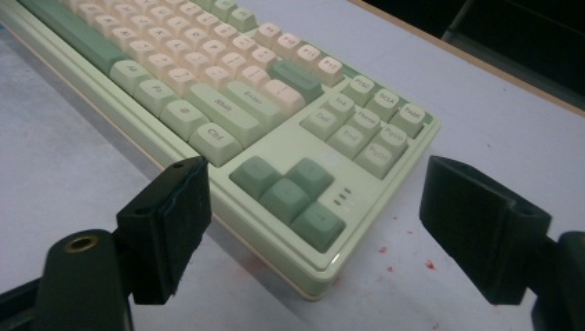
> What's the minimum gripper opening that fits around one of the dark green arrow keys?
17 mm
